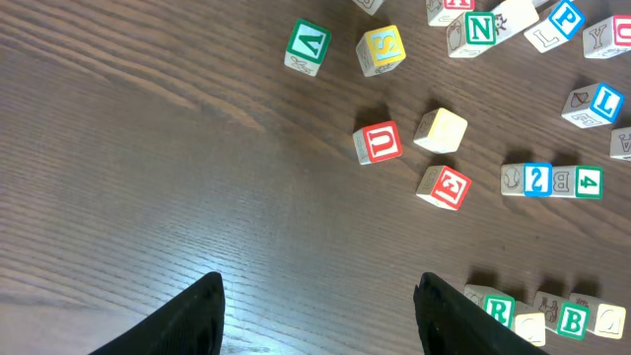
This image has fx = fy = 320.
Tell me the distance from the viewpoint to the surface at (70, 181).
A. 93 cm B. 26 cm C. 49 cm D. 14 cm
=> B.
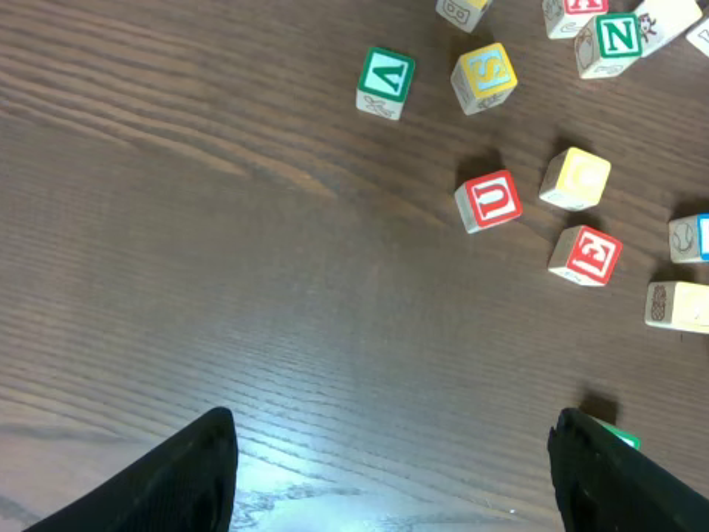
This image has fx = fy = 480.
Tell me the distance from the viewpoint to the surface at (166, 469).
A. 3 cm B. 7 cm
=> B.
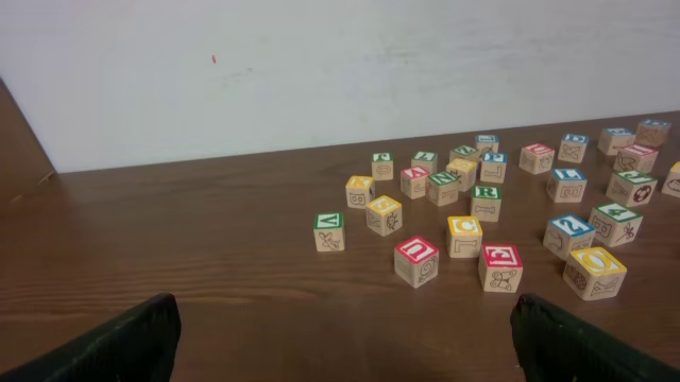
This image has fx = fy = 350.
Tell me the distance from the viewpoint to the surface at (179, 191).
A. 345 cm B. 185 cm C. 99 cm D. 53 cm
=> D.
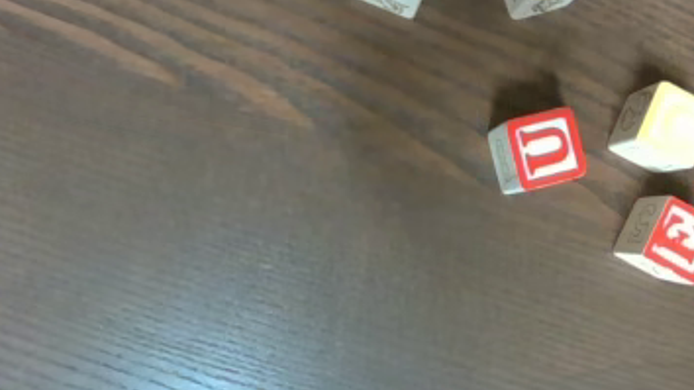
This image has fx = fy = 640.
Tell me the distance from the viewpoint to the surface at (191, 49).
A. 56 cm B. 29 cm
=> B.
